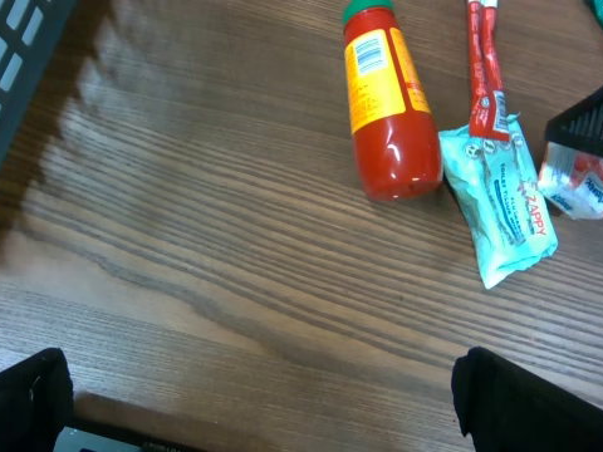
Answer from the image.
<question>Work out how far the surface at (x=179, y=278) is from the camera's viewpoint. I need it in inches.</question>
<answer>12.7 in, roughly.</answer>
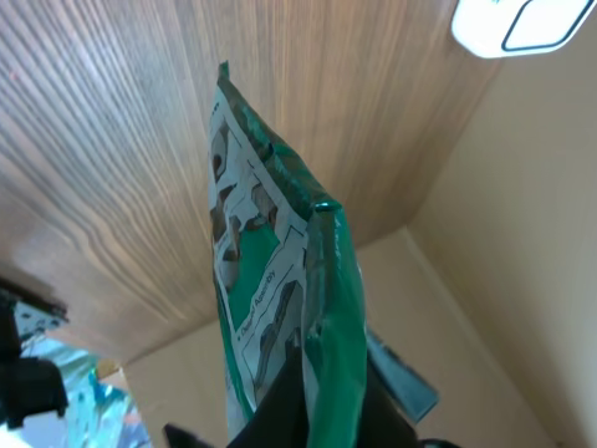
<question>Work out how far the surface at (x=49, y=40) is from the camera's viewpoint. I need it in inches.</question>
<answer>11.3 in, roughly.</answer>
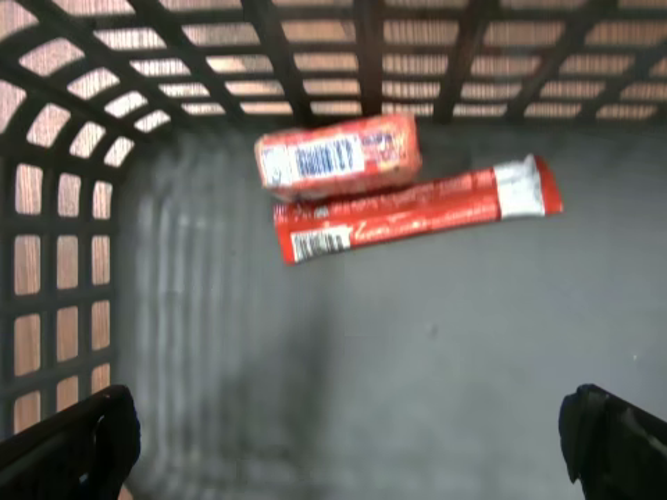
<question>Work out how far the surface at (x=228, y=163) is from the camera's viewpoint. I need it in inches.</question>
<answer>10.4 in, roughly.</answer>
